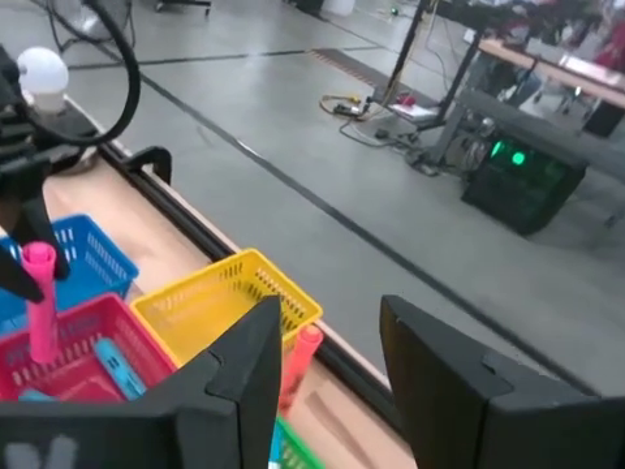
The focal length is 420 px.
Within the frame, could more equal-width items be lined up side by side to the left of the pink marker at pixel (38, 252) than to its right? No
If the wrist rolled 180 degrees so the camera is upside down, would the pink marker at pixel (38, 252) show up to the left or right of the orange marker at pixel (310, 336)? Right
